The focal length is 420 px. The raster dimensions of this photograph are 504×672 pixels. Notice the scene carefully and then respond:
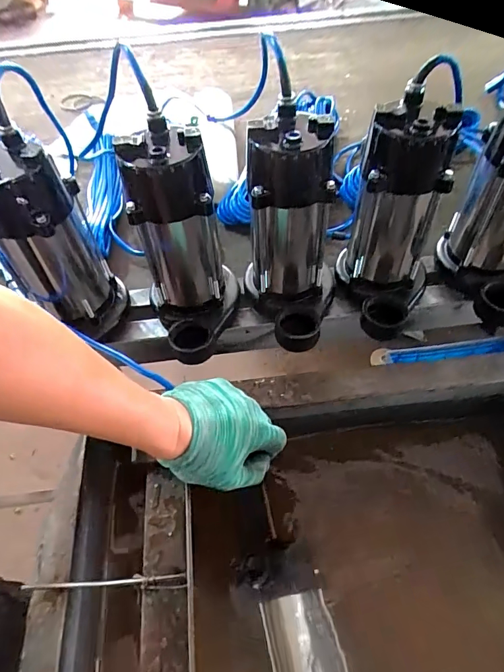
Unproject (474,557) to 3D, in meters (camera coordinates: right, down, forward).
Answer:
(0.268, 0.267, 0.509)

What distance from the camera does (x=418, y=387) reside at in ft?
1.693

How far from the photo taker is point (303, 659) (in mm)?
433

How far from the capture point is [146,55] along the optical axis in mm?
1257

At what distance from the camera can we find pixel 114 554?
55.7 cm

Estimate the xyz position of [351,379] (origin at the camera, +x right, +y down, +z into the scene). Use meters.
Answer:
(0.123, 0.054, 0.524)

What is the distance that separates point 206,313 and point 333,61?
0.870m

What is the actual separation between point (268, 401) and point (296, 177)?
0.825ft

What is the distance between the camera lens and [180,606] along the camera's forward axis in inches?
15.06

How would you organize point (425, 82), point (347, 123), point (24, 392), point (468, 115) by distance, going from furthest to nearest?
point (347, 123) > point (468, 115) > point (425, 82) > point (24, 392)

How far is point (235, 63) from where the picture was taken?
1110mm

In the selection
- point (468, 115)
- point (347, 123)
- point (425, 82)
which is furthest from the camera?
point (347, 123)

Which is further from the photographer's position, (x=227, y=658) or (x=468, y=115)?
(x=468, y=115)

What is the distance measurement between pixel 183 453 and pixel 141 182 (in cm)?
26.3

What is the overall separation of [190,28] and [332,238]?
3.398 feet

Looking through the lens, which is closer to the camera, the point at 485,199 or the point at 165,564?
the point at 165,564

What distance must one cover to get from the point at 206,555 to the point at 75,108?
39.68 inches

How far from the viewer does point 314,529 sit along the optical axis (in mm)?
539

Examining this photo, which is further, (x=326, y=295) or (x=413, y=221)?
(x=326, y=295)

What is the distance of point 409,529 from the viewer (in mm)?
530

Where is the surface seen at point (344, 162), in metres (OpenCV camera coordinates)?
(0.180, -0.338, 0.822)

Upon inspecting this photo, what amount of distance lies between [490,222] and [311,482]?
1.314ft

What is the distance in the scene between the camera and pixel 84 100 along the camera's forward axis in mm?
1016
